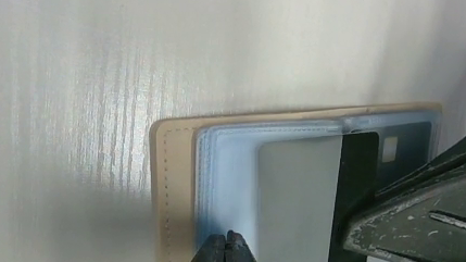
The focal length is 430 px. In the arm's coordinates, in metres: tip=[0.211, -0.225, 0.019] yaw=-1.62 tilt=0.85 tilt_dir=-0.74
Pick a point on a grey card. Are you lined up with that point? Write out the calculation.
Grey card: pixel (298, 204)
Spot straight below the gripper: (211, 236)
Gap right in the image ≈ 0.036 m
Gap up in the image ≈ 0.008 m
Image right, in the arm's axes = (cos(yaw), sin(yaw)) = (cos(-1.62), sin(-1.62)) = (-0.049, -0.999)
Image up, in the arm's axes = (-sin(yaw), cos(yaw)) = (0.999, -0.049)
Move = gap right × image right + gap up × image up = 0.036 × (-0.049, -0.999) + 0.008 × (0.999, -0.049) = (0.006, -0.036) m
Target = tip + move = (0.211, -0.225) + (0.006, -0.036) = (0.217, -0.261) m
Distance to move = √(0.006² + (-0.036)²) = 0.036 m
Lined up (within 0.02 m)? 0.036 ≥ 0.02, so no
